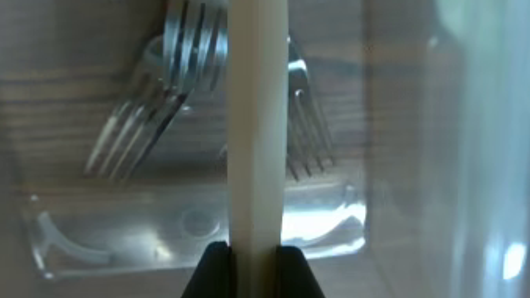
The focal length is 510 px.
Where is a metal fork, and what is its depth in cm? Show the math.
Position in the image: (151, 102)
Edges: (118, 103), (166, 127)
Size in pixels = sqrt((166 - 118)^2 + (127 - 103)^2) = 54 px
Real size ≈ 2.3 cm
Depth = focal length * real size / size in pixels = 510 * 2.3 / 54 = 21.7 cm
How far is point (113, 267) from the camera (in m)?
0.248
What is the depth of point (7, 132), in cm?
22.3
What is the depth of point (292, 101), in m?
0.223
